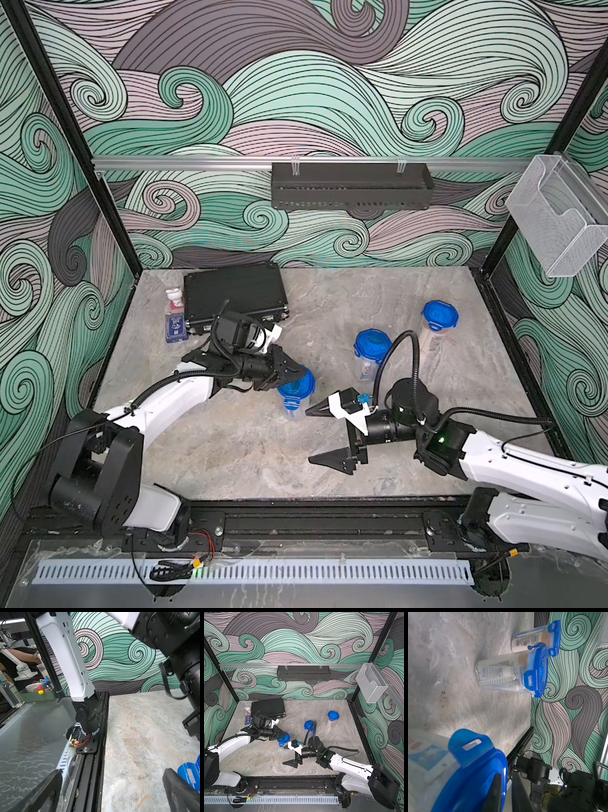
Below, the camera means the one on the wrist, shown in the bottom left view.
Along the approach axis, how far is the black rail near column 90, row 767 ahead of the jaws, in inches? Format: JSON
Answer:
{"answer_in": 6.4}
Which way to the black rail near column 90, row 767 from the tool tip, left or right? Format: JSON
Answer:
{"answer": "left"}
